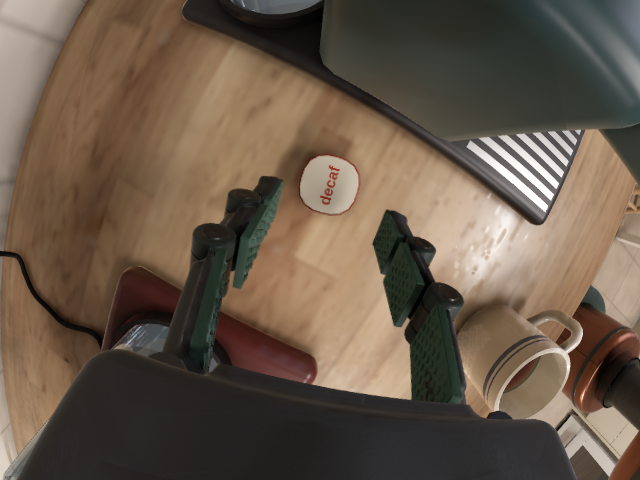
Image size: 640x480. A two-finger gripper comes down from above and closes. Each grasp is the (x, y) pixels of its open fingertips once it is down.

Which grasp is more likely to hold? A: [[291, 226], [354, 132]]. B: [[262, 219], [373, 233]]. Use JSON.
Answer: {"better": "A", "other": "slips"}

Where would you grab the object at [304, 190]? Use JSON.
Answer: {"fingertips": [[297, 214], [358, 152]]}

